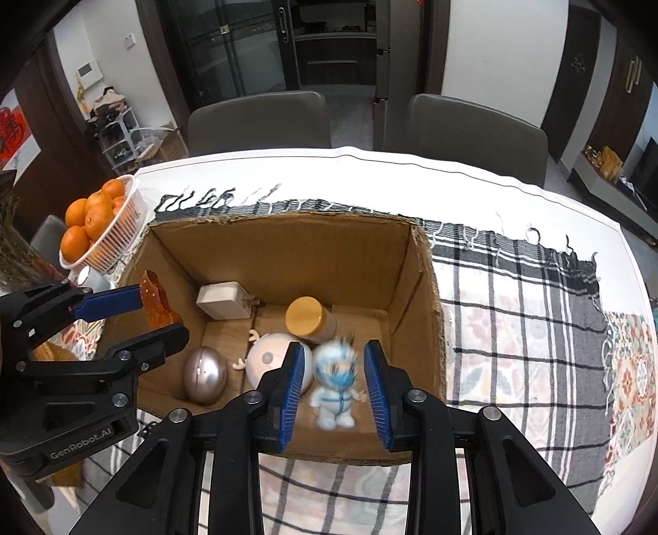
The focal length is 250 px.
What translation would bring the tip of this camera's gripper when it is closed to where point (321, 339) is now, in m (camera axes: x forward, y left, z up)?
(0.121, 0.012, -0.019)

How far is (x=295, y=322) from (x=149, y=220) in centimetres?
41.6

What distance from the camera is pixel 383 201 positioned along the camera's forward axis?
379 mm

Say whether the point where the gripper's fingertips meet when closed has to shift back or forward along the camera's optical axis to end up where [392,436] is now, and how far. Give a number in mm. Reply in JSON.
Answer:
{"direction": "back", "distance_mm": 63}

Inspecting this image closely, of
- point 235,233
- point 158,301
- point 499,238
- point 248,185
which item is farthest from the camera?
point 248,185

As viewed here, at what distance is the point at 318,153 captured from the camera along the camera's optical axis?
459 millimetres

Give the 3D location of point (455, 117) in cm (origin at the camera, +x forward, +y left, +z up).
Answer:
(40.6, -26.0, 35.3)

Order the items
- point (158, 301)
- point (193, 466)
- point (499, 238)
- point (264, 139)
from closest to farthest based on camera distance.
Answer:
point (193, 466) < point (158, 301) < point (499, 238) < point (264, 139)

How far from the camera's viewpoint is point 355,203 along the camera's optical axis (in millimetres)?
378

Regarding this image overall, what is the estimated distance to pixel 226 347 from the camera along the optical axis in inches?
10.47

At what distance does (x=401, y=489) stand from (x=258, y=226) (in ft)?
0.93

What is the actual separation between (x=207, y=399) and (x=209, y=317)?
10.8 cm

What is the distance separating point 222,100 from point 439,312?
67.08 inches

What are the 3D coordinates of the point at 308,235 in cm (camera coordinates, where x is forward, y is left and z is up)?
(18.5, 1.8, 3.5)

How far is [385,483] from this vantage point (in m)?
0.20

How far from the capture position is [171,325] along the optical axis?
0.394 feet

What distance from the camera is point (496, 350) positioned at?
0.828ft

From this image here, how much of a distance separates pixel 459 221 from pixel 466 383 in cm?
24.1

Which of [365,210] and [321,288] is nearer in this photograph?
[321,288]

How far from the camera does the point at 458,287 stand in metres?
0.30

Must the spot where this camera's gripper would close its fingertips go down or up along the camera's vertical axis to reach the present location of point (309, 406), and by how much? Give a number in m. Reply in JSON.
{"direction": "down", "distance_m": 0.088}

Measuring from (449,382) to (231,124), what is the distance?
640 millimetres

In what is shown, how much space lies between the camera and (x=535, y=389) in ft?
0.72

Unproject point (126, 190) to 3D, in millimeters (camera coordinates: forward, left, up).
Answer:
(416, 485, 218)

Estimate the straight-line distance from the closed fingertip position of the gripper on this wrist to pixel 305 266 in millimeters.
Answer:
108

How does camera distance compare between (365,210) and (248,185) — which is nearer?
(365,210)

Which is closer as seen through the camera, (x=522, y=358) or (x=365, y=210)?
(x=522, y=358)
